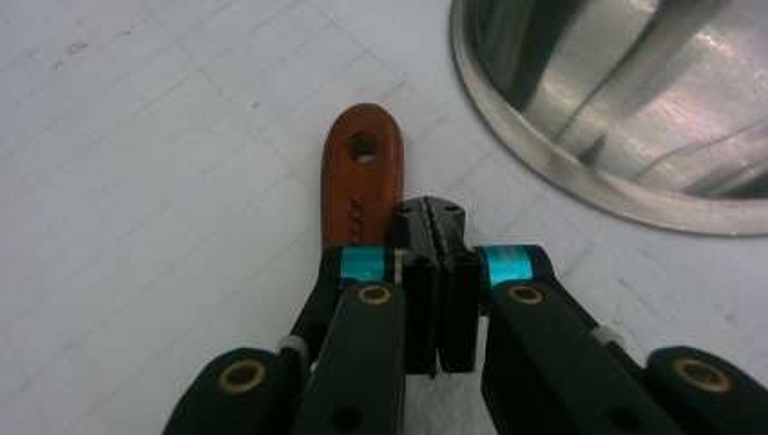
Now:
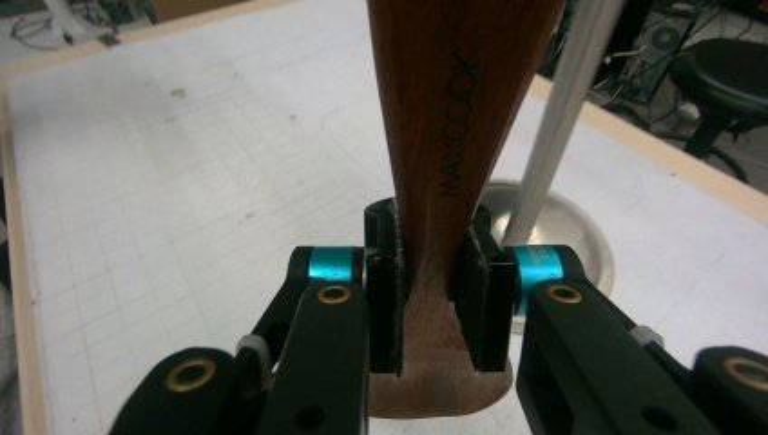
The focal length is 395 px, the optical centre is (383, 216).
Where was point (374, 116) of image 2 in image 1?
out of view
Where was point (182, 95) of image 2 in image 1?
out of view
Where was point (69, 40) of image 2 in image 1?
out of view
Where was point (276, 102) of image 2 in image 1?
out of view
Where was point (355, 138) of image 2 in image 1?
out of view
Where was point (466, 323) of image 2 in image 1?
on the gripper
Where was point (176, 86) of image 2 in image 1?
out of view
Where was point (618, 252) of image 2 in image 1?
out of view
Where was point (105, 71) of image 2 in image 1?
out of view
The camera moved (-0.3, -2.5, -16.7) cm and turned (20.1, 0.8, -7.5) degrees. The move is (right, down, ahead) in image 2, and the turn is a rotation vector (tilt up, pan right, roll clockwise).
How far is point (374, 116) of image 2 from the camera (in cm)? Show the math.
In image 1: out of view, so can't triangulate
Depth: about 43.2 cm
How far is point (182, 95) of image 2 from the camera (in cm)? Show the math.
In image 1: out of view, so can't triangulate
Depth: about 46.9 cm
